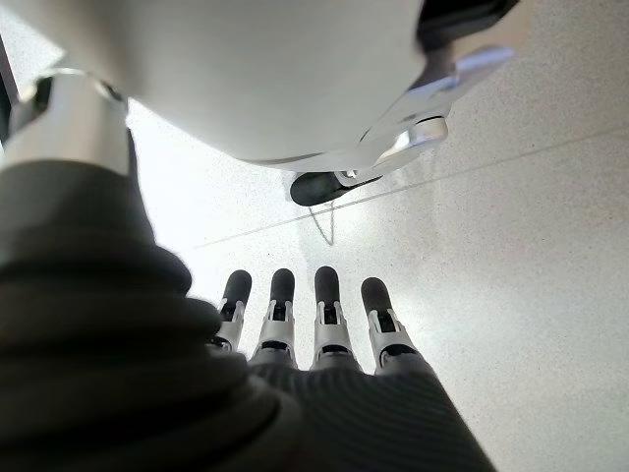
Would you say point (562,18) lies more than 1200 millimeters from where the camera is? (yes/no)
No.
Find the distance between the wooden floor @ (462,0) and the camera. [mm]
Not in view.
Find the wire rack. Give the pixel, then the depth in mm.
Not visible.
Not the pixel distance, the real one: how far is point (607,417) from the grey speckled floor @ (511,257)? [mm]
Roughly 372 millimeters.
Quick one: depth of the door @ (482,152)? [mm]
Not in frame.
Depth reading at point (581,191)? [mm]
Roughly 563 millimeters.
